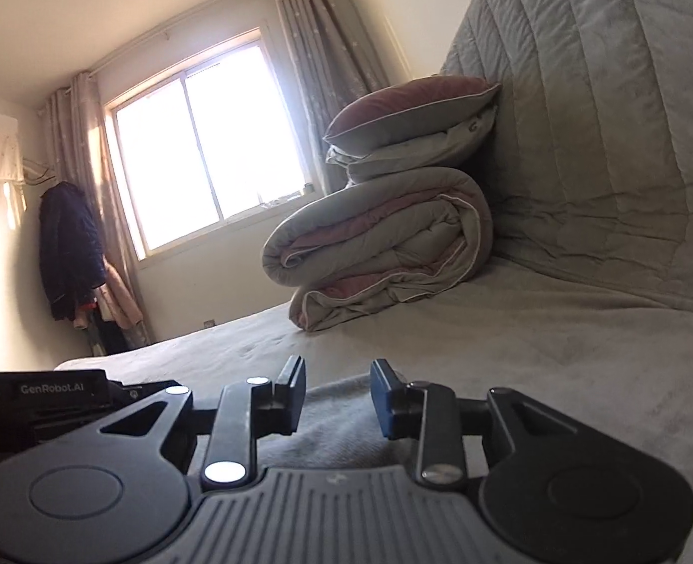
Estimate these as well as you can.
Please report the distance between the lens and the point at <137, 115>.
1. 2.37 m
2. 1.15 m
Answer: 1
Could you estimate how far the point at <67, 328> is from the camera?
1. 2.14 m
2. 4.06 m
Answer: 1
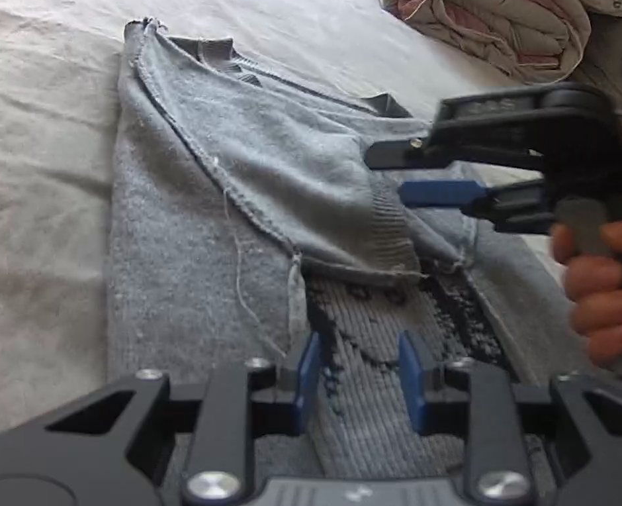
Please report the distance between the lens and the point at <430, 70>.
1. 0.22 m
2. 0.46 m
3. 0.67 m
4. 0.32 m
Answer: 3
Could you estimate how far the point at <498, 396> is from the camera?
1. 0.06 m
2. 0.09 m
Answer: 2
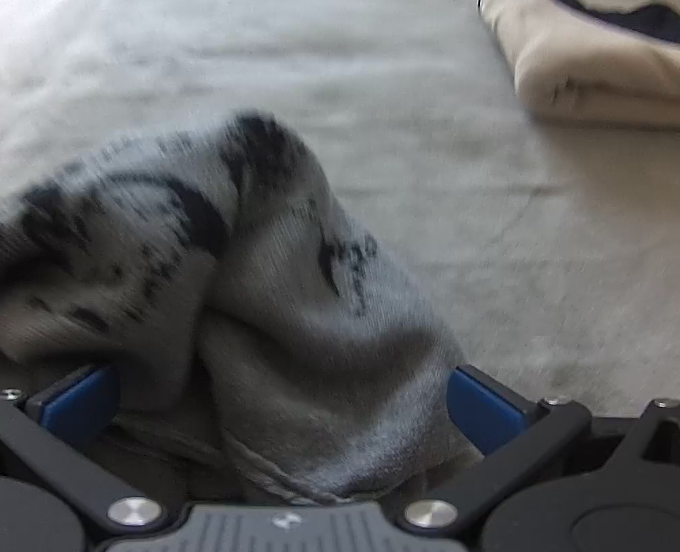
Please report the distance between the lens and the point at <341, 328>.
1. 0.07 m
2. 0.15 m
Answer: 2
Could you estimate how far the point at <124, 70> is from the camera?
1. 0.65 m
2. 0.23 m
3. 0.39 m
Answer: 3
